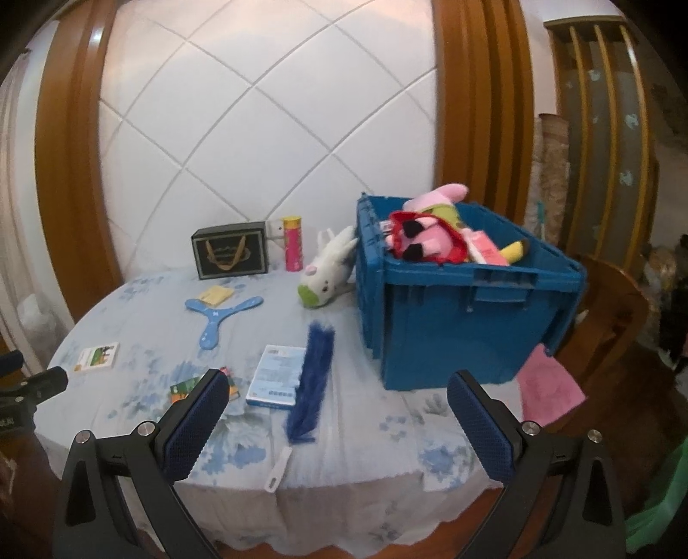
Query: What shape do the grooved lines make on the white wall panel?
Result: Diamonds
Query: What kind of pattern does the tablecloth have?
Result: The tablecloth is white with a blue floral pattern.
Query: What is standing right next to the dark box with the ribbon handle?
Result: A pink cylinder with a yellow top stands next to the dark box.
Query: Could you estimate how far the feather duster at <313, 387> is from the camera?
Result: I'd estimate 504 mm.
Query: camera to the white booklet at <277, 374> longer than camera to the crate at <465, 318>? (yes/no)
Result: yes
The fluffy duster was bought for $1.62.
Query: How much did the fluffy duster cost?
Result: The fluffy duster cost $1.62.
Query: Is point <406, 395> nearer the camera than point <276, 234>, or is it the reverse?
Result: Looks like point <406, 395>.
